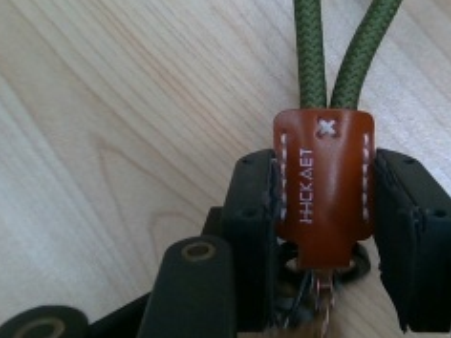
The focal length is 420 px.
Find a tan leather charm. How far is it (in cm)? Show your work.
Location: (322, 136)
Edge pixels: (323, 109), (323, 268)
Size in pixels = 268 - 109 = 159 px
Real size ≈ 3.2 cm
Depth = focal length · real size / size in pixels = 420 · 3.2 / 159 = 8.5 cm
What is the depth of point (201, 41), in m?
0.133
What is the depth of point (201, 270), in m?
0.065
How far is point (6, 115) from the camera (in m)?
0.133
